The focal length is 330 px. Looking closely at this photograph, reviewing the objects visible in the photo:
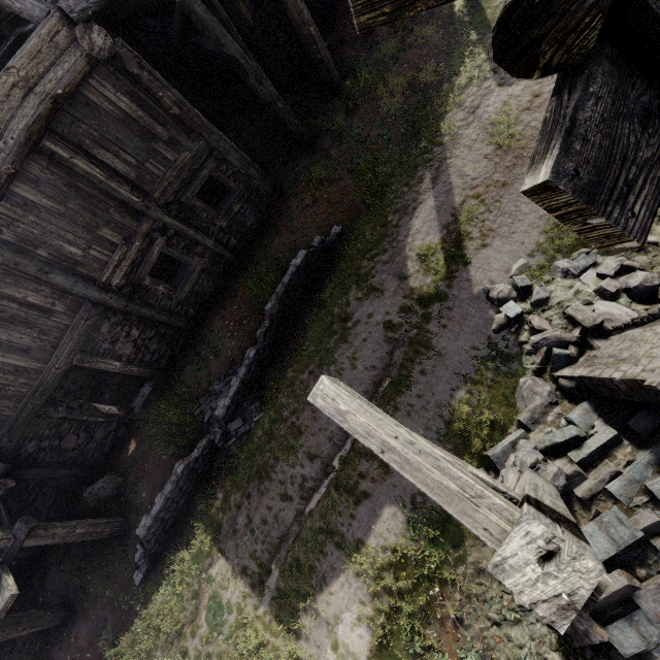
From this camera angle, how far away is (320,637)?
5570mm

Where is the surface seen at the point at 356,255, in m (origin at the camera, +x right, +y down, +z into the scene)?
(0.66, -1.88, 8.29)

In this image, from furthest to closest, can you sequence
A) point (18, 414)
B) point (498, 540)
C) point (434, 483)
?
point (18, 414)
point (434, 483)
point (498, 540)

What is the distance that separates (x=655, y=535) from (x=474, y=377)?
2.88 metres

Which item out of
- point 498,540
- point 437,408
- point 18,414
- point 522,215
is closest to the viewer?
point 498,540

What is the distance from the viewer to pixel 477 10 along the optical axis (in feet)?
31.3

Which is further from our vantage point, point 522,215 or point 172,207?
point 172,207

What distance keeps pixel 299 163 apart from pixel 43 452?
10985 mm

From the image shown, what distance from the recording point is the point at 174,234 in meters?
8.82

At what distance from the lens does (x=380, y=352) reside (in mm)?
7043

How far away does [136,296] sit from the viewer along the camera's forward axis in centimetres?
866

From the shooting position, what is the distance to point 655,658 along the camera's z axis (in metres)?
3.88

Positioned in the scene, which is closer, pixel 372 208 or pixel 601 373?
pixel 601 373

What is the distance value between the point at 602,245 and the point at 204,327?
10.1 meters

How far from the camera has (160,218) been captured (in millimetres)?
8320

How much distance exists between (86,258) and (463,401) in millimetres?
8679

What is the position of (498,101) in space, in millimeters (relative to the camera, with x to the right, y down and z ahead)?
(4082, -5529, 7988)

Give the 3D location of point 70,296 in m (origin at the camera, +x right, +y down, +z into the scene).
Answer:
(-6.01, -0.78, 7.65)

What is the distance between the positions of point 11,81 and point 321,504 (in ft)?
31.3

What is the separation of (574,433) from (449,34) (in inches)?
451

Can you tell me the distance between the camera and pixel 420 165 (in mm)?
8406

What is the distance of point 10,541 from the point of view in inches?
257

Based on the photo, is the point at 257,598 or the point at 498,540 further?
the point at 257,598
